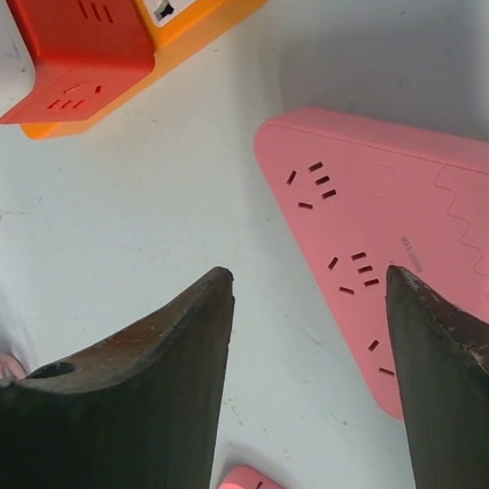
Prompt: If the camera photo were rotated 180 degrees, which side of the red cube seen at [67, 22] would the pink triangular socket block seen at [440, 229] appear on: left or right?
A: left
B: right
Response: A

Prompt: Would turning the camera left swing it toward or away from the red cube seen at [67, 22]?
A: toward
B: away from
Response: A

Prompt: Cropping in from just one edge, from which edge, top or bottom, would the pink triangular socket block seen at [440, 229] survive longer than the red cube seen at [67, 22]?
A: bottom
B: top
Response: B

